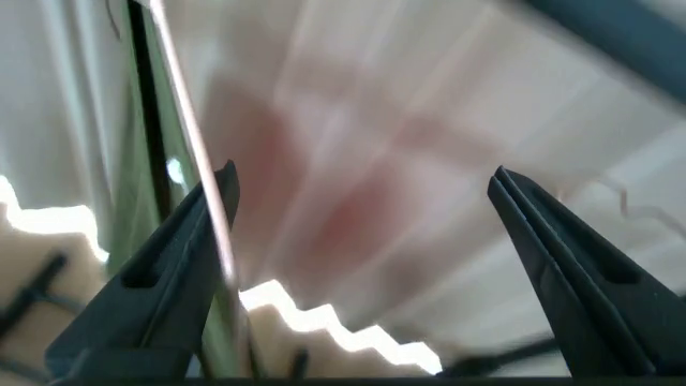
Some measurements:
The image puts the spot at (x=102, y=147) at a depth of 63.8 centimeters.
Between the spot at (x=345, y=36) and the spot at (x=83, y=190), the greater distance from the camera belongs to the spot at (x=83, y=190).
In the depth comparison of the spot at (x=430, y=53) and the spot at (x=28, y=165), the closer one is the spot at (x=430, y=53).
